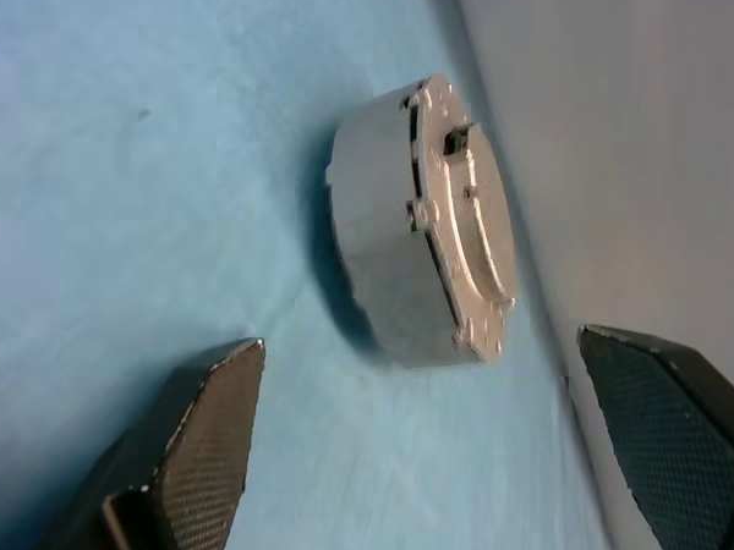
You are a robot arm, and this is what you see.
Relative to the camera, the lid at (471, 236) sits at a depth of 12.9 cm.
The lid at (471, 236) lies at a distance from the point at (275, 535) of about 8.7 cm.
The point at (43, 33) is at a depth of 8.0 cm.
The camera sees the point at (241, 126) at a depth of 11.7 cm.
